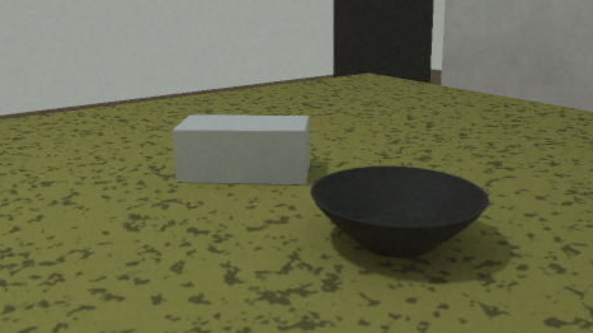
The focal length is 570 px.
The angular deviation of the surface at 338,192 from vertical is 41°.
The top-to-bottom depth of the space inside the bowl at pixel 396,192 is 2.0 centimeters.
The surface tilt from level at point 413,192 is 47°.
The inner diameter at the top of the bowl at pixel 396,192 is 7.9 centimeters.
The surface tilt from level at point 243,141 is 90°.
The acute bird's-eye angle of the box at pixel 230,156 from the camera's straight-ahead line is 85°.
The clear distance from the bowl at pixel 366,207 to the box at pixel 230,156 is 5.0 centimeters.
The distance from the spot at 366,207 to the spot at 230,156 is 10.0 centimeters.
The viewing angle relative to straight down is 72°.
